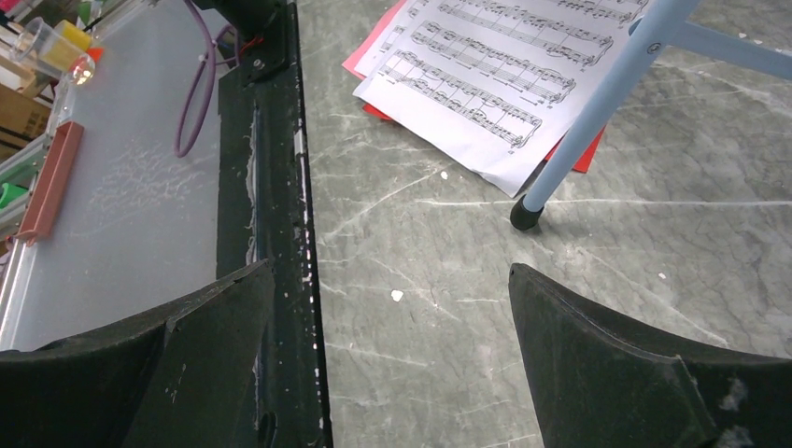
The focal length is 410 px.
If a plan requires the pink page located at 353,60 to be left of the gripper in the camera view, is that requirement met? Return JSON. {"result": "yes"}
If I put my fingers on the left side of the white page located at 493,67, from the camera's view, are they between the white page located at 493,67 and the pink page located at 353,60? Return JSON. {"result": "yes"}
